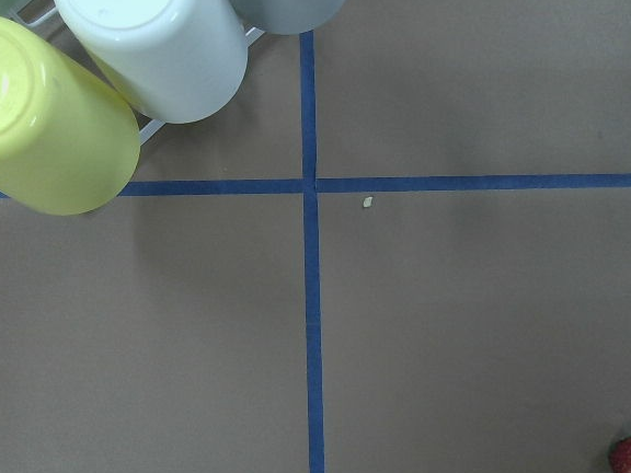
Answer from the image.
[INFO] point (x=24, y=85) distance to camera (centimetres): 19
[INFO] viewer distance to point (x=219, y=284) (centimetres): 34
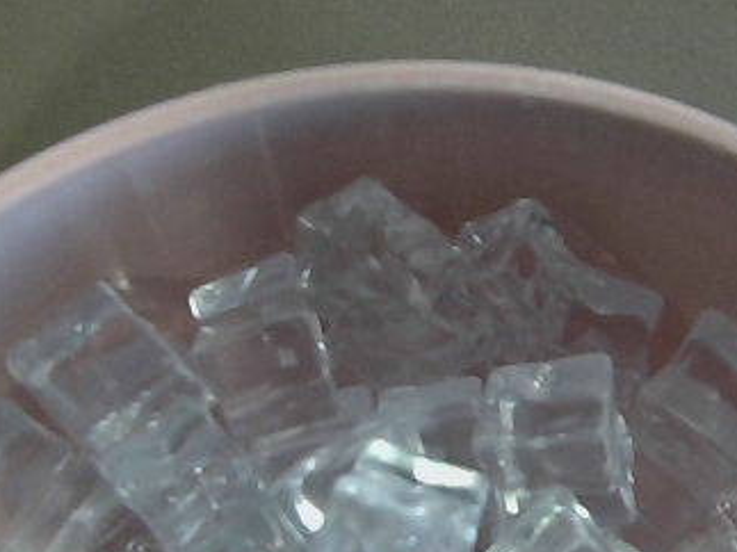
[INFO] point (x=160, y=65) distance to camera (centimetres): 23
[INFO] viewer distance to point (x=174, y=489) (centimetres): 17
